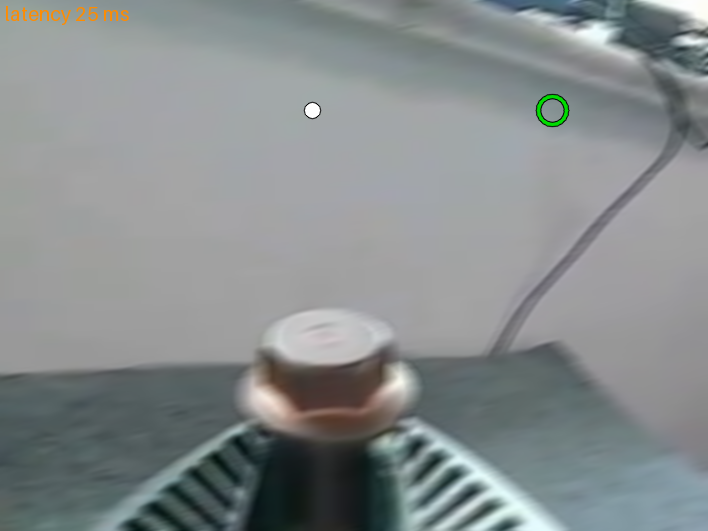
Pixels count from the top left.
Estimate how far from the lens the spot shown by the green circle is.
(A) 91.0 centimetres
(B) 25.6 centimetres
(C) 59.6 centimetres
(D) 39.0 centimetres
C
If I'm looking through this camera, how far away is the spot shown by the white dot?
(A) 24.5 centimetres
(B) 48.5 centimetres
B
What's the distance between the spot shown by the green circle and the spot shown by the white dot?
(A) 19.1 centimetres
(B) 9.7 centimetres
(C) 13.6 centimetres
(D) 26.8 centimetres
A
